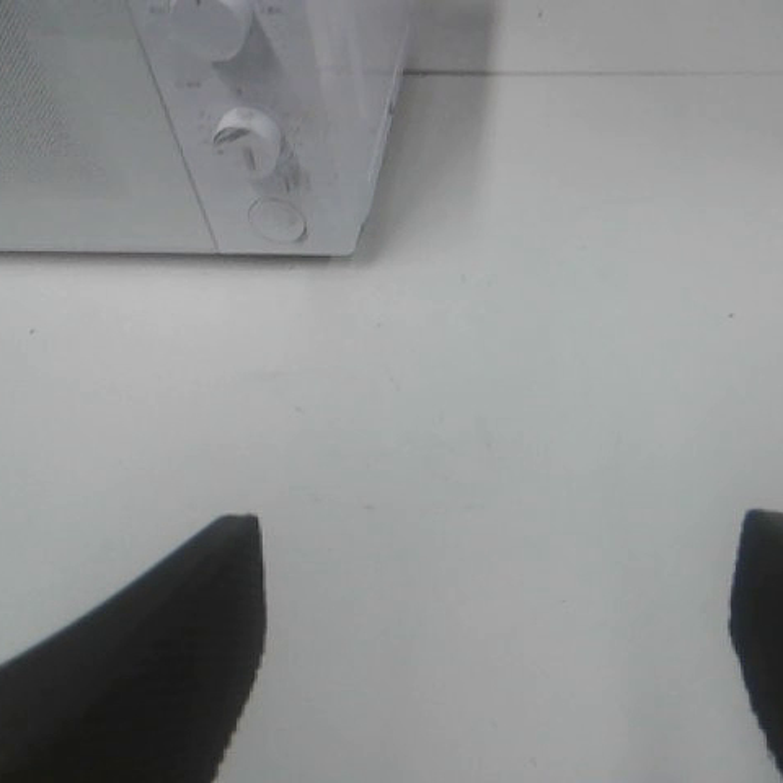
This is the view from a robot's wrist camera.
From the jaws, how far left or right is the microwave at pixel (147, 126)? I need it in centimeters.
19.4 cm to the left
Does the round button at pixel (274, 219) sit on the left-hand side of the gripper in this picture?
yep
What is the up/down distance the TCP must travel in the tool frame to align with the microwave at pixel (147, 126)? I need it in centimeters.
2.9 cm up
Along the gripper's pointing direction, how far is the fingertip plane from the microwave at pixel (147, 126)? I need it in centimeters.
39.4 cm
